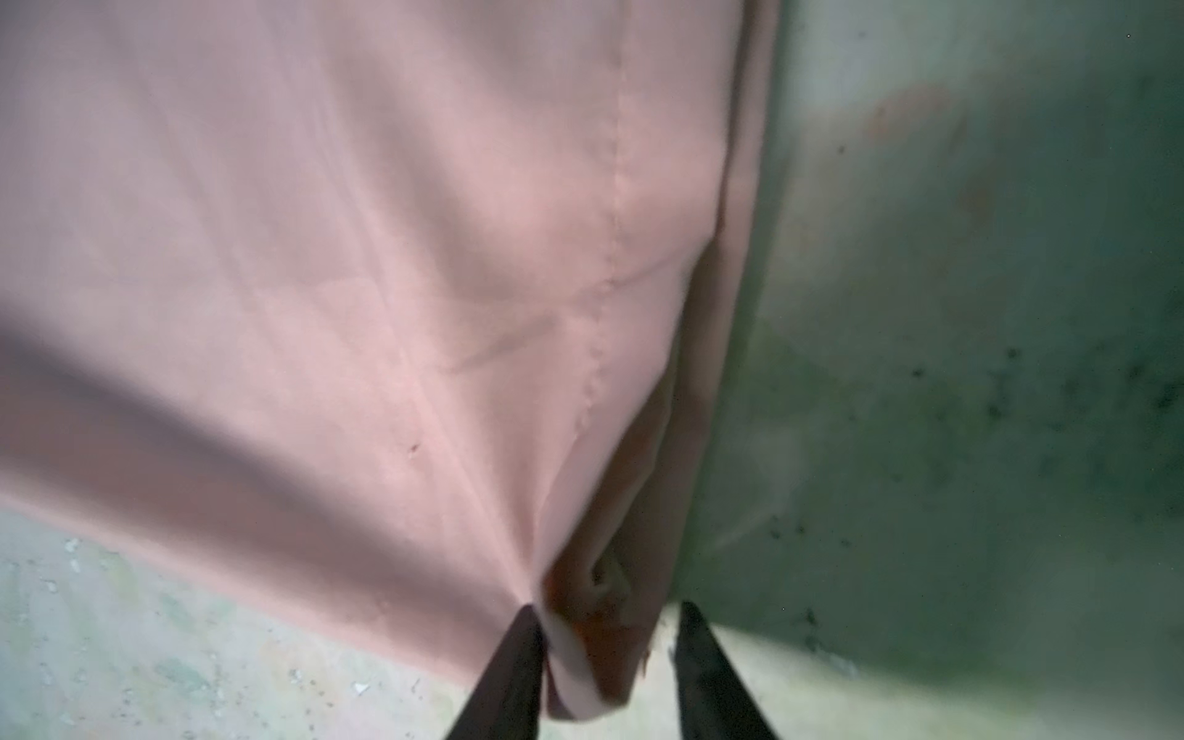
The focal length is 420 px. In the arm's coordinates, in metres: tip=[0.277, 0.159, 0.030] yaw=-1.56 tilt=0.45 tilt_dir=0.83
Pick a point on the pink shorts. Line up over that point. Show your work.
Pink shorts: at (383, 257)
Going straight down, the gripper lands at: (596, 621)
Offset right in the picture ≈ -0.048 m
Offset up in the picture ≈ 0.077 m
Picture right, in the arm's axes = (cos(yaw), sin(yaw)) = (cos(-1.56), sin(-1.56)) = (0.011, -1.000)
Picture up, in the arm's axes = (-sin(yaw), cos(yaw)) = (1.000, 0.011)
Move = offset right × picture right + offset up × picture up = -0.048 × (0.011, -1.000) + 0.077 × (1.000, 0.011) = (0.076, 0.049) m
Target = tip + move = (0.277, 0.159) + (0.076, 0.049) = (0.353, 0.208) m
Length of the move = √(0.076² + 0.049²) = 0.090 m
Lined up before the move (within 0.02 m)? 0.090 ≥ 0.02, so no
